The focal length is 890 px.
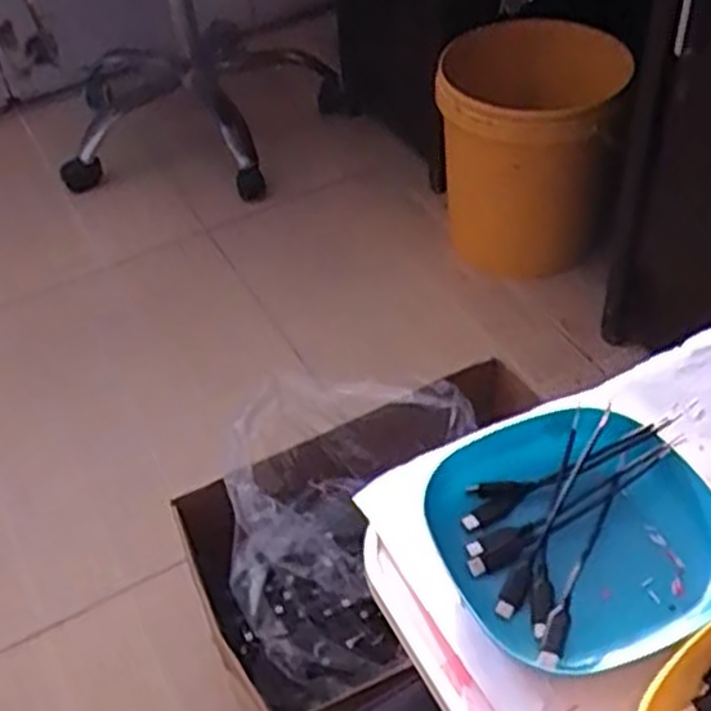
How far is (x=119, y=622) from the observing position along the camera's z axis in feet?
3.309

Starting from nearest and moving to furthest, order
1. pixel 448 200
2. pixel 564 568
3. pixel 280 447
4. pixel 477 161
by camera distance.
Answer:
pixel 564 568, pixel 280 447, pixel 477 161, pixel 448 200

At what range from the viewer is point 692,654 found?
1.305 ft

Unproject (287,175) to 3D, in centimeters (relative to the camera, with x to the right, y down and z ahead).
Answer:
(-11.9, -31.7, 158.3)

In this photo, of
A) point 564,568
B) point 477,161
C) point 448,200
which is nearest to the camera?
point 564,568

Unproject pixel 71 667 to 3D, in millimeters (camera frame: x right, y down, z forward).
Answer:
(-324, 357, 1016)

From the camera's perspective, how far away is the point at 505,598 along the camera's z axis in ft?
1.445

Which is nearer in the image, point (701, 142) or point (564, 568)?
point (564, 568)

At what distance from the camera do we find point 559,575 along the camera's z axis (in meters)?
0.443

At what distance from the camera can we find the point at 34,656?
1013mm

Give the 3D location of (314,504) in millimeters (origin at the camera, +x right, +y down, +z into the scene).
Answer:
(-40, 146, 875)

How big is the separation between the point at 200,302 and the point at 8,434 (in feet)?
1.242

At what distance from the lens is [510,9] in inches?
45.82

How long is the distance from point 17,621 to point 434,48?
3.265ft

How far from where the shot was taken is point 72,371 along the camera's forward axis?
57.43 inches

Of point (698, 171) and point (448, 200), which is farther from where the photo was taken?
point (448, 200)

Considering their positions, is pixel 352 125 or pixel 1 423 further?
pixel 352 125

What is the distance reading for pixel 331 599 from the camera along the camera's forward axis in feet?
2.694

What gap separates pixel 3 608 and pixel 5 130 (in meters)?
0.923

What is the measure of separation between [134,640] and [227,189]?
83.0 cm

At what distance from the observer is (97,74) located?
1848mm

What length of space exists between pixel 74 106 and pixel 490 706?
5.444 ft

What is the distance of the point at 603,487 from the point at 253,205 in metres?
1.182
